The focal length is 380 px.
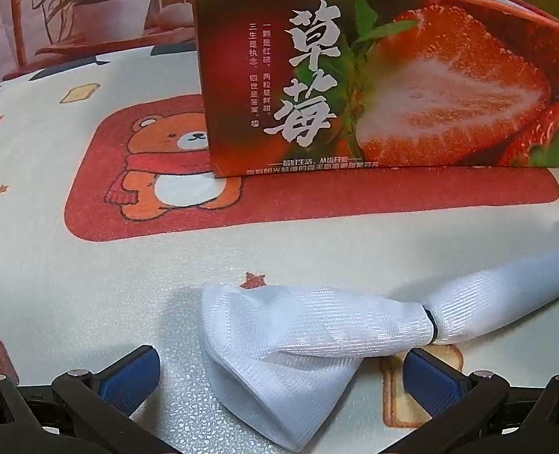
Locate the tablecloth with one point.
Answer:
(34, 275)

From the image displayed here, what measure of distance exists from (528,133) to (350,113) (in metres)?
0.145

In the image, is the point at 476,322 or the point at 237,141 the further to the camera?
the point at 237,141

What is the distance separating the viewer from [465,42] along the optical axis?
17.5 cm

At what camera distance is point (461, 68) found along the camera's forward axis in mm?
187

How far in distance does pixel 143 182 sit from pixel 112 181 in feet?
0.078

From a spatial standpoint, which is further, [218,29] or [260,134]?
[260,134]

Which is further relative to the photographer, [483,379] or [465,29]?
[465,29]

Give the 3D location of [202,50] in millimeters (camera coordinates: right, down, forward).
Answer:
(-37, -88, 168)

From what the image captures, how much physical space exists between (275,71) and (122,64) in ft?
1.012

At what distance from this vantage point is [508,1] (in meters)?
0.262

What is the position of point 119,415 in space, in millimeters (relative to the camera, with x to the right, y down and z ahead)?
(-36, 41, 70)

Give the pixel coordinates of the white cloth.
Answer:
[328,324]

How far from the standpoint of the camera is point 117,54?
1.456ft

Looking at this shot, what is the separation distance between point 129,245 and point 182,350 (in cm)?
7.1

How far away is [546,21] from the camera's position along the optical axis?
16.2 cm

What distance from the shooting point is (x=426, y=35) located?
0.172 m

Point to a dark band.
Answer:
(431, 327)

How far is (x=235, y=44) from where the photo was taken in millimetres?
168

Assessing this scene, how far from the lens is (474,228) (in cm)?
20.2
